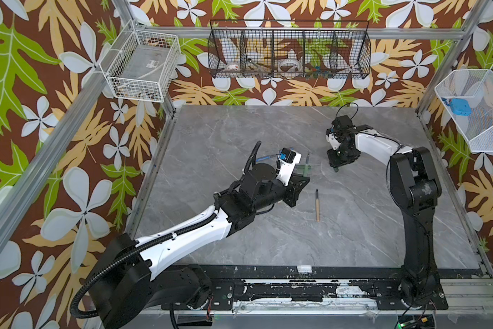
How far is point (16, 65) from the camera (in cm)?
53.3
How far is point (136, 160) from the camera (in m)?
1.004
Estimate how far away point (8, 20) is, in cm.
52.2
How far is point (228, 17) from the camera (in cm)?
92.3
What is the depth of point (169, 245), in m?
0.463
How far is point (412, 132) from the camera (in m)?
1.169
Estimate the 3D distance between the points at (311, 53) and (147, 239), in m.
0.813
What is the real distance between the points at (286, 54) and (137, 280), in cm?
83.7
